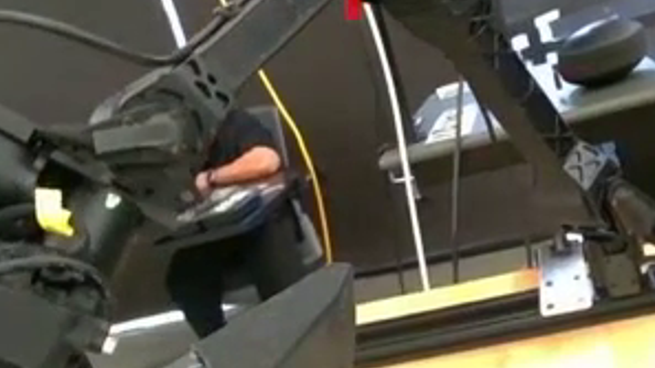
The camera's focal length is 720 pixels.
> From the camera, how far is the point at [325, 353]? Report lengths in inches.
3.5
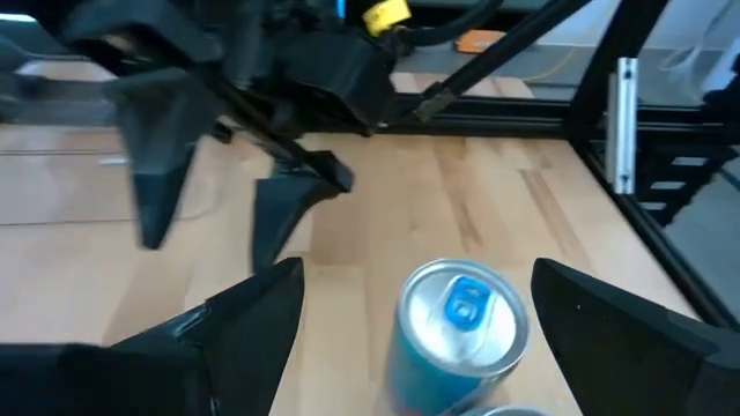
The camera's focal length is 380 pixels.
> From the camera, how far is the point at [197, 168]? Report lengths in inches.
15.7
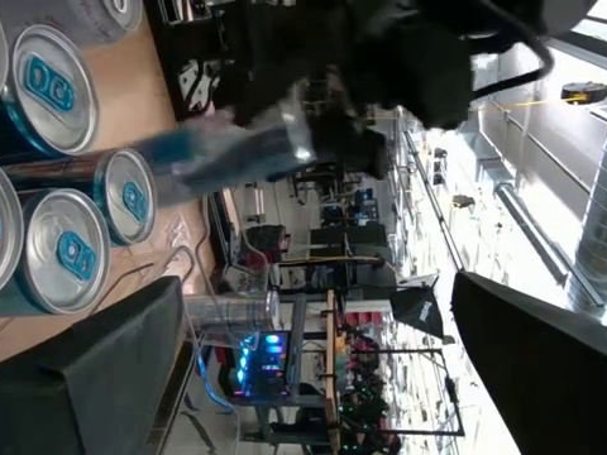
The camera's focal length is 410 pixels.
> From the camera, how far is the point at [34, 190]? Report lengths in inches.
6.2
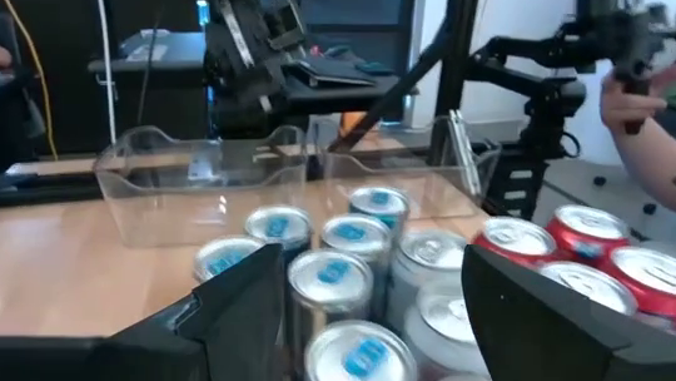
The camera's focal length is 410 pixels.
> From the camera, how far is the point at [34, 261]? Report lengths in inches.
18.2
